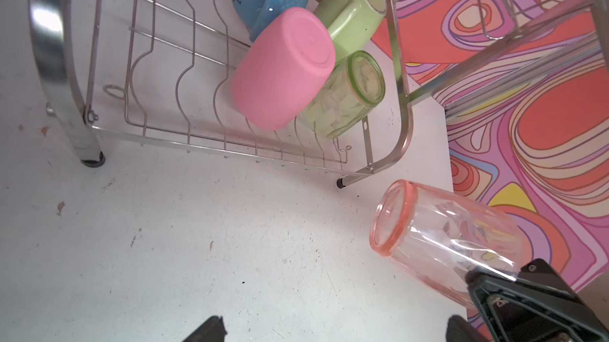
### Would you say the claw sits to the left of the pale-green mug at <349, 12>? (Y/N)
Y

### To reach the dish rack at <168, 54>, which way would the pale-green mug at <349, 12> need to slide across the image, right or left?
left

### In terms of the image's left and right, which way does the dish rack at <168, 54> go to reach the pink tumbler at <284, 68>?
right

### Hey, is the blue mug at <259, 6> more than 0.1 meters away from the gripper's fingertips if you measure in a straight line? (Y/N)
Y

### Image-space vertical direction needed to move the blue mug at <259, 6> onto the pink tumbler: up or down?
down

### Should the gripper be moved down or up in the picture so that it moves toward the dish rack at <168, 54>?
up

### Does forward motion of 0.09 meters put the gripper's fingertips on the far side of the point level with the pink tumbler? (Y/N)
N

